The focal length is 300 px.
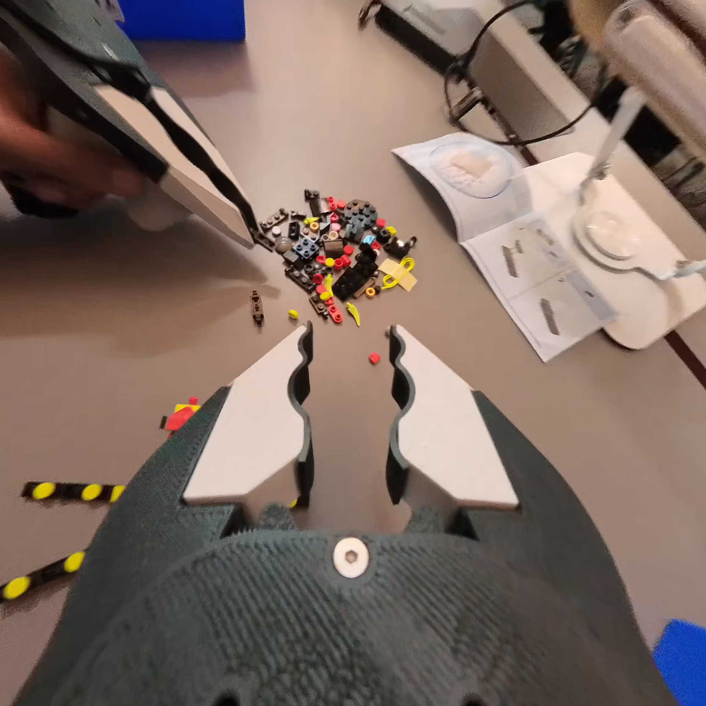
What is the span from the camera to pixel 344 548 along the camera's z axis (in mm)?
52

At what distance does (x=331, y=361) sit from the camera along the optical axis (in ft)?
0.75

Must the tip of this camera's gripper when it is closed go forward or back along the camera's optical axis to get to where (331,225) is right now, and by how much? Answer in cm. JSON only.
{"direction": "forward", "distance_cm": 11.2}

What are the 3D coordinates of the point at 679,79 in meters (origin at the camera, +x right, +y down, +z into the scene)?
(0.193, -0.161, 0.175)

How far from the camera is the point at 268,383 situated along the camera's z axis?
0.09 m

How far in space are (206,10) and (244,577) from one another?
0.46 meters

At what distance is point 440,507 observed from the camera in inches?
2.56

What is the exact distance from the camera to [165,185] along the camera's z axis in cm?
17.1

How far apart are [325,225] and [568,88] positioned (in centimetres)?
44.6

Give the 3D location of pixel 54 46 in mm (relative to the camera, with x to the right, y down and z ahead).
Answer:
(-138, -141, 136)

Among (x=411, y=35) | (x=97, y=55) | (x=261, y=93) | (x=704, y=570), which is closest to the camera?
(x=97, y=55)

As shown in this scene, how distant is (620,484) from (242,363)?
1.024ft

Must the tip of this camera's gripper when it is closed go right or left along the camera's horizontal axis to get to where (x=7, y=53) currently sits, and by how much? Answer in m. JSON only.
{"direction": "left", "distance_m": 0.175}

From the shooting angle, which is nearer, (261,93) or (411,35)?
(261,93)

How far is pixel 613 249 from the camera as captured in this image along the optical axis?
30.7 cm

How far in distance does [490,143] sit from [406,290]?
208mm

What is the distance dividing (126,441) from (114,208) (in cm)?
18.4

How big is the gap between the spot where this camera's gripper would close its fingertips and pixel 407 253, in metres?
0.15

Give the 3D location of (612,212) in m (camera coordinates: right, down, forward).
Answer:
(0.288, -0.156, 0.328)

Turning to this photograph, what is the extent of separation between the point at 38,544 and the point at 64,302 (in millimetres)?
150

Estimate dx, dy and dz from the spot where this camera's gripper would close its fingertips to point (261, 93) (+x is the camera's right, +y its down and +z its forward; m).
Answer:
(-0.094, -0.254, 0.154)

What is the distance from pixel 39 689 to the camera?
40 millimetres

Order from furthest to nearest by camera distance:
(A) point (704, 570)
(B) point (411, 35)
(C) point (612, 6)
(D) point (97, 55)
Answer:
(B) point (411, 35)
(A) point (704, 570)
(C) point (612, 6)
(D) point (97, 55)

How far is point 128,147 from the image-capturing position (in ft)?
0.50

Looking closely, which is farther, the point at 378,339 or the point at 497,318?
the point at 497,318

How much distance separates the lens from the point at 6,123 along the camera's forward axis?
153 millimetres

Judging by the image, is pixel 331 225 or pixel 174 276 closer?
pixel 174 276
